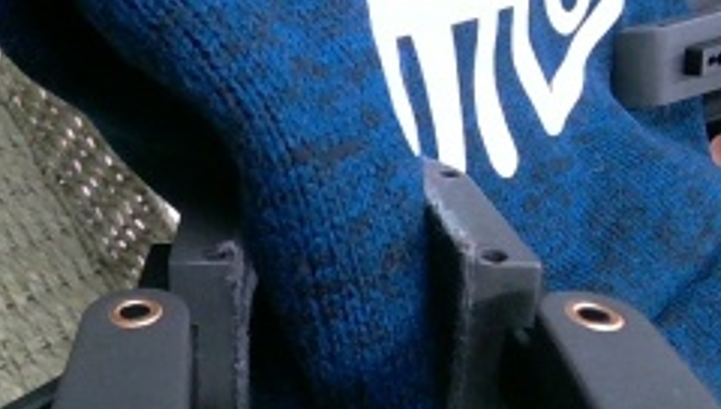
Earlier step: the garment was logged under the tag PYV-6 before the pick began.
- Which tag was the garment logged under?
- The garment was logged under the tag PYV-6.
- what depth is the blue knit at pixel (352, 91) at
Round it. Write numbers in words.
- nine centimetres
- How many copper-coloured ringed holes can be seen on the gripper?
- There are two copper-coloured ringed holes.
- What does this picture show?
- A dark gripper has its two fingers on either side of a fold of blue knit fabric with a white print, with a woven greenish-beige surface off to the left.
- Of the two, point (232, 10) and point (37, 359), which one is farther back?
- point (37, 359)
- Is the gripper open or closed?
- Partly open, around fabric
